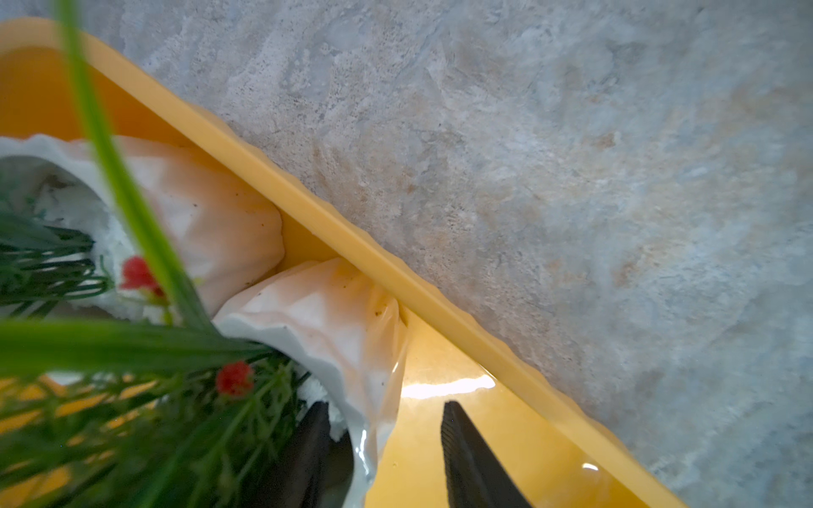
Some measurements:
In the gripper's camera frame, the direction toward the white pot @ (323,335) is up.
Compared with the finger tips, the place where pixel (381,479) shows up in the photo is lower.
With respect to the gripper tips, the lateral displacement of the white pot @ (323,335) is 2.0 centimeters left.
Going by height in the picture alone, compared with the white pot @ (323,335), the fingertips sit lower.
